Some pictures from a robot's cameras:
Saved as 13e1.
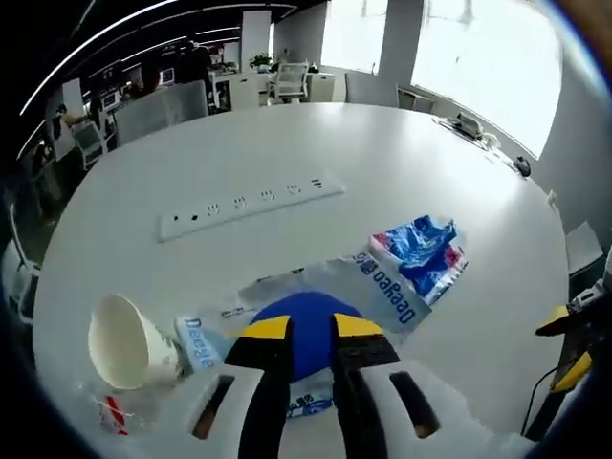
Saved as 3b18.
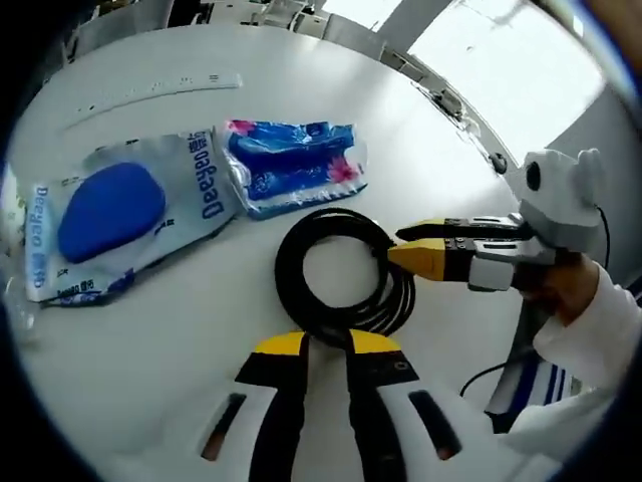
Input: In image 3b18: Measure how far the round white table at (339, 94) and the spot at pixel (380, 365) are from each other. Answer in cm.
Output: 40.2
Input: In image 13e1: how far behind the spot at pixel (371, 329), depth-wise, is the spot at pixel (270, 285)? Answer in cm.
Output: 9.7
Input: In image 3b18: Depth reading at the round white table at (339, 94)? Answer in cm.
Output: 32.4
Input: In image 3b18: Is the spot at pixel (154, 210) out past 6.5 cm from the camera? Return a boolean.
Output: true
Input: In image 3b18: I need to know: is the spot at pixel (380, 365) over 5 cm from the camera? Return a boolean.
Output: true
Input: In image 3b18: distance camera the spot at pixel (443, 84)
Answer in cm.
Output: 146.7
